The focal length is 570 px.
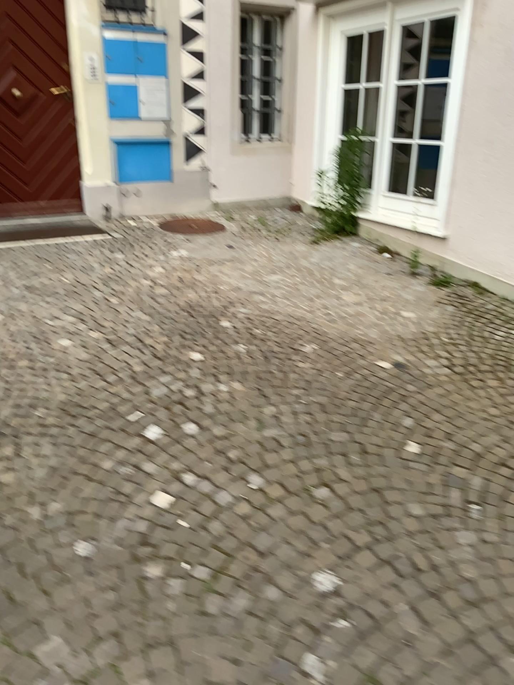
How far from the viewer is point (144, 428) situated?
103 inches

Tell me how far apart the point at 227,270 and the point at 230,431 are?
2.19 metres

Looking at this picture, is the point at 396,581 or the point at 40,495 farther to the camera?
the point at 40,495

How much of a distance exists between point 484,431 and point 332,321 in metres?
1.34

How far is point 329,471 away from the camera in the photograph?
94.5 inches

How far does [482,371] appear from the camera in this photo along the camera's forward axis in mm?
3250

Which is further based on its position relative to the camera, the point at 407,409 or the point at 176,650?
the point at 407,409

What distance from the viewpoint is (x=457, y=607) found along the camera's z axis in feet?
5.94

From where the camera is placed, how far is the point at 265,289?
14.0 feet

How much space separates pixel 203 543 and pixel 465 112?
148 inches

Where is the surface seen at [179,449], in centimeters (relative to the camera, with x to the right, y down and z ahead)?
(-34, 47, 249)

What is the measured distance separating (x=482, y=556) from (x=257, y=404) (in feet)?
4.03

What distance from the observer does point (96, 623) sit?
1715 mm

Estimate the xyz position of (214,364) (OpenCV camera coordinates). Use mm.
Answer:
(-244, 130, 3178)

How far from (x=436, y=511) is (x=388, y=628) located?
594mm

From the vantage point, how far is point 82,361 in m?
3.13

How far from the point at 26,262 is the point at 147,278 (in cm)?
105

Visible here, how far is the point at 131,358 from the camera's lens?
3.18 meters

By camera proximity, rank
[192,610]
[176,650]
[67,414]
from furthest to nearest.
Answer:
[67,414] → [192,610] → [176,650]

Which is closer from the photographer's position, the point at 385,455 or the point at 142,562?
the point at 142,562

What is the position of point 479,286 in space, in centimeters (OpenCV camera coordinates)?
(173, -42, 448)

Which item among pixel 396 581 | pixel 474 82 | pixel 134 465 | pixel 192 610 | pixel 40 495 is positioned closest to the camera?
pixel 192 610

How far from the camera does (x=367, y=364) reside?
328cm
